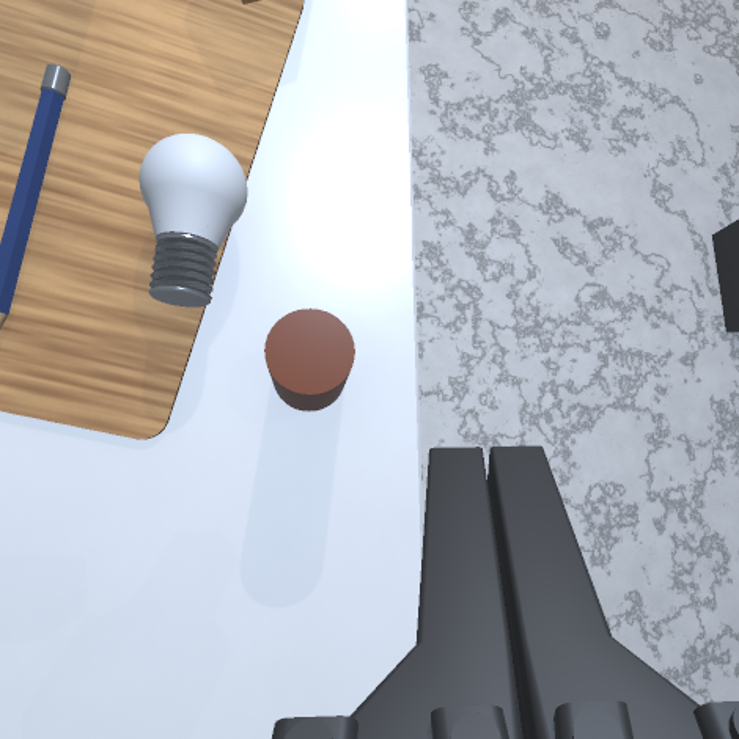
[INFO] the pencil left or right of hand: left
[INFO] the bulb forward offset from fingertips along the gripper's axis: 17 centimetres
[INFO] remaining TCP advance to the cylinder: 12 centimetres
[INFO] the spot at pixel column 3, row 159 vs the spot at pixel column 159, row 441 gripper proximity: the spot at pixel column 159, row 441
